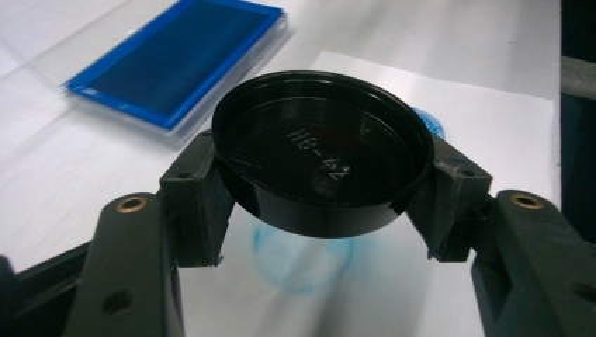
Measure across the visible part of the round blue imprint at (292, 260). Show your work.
Physical size ~ 4.0 cm
Opposite edges: (255, 254), (345, 269)
Apparent size = sqrt((345 - 255)**2 + (269 - 254)**2) = 91 px
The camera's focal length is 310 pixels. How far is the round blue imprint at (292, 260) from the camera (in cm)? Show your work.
Distance = focal length * physical size / apparent size = 310 * 4.0 / 91 = 13.6 cm
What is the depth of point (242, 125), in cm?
8.4
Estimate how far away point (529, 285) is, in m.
0.048
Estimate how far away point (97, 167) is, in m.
0.167
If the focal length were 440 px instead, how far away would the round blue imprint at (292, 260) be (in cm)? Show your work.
Distance = focal length * physical size / apparent size = 440 * 4.0 / 91 = 19.3 cm
